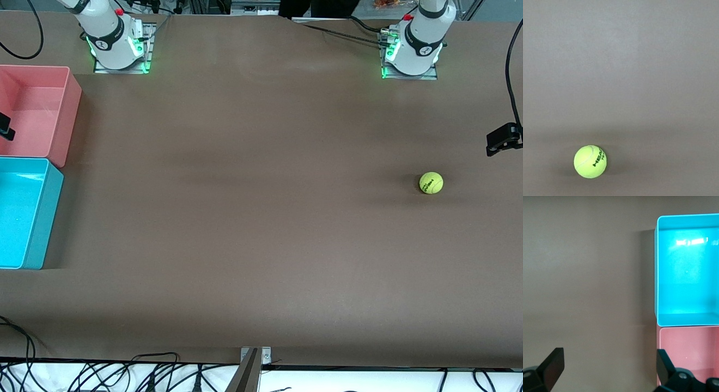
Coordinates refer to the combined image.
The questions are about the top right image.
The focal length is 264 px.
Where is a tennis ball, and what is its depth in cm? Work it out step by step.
Position in the image: (590, 162)
Edge pixels: (573, 162), (607, 162)
Size in the image = 607 − 573 = 34 px
True size ≈ 6.4 cm
Distance from the camera = focal length × true size / size in the image = 264 × 6.4 / 34 = 49.7 cm
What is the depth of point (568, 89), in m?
0.539
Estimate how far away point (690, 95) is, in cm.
53.4
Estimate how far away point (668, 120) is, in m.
0.545
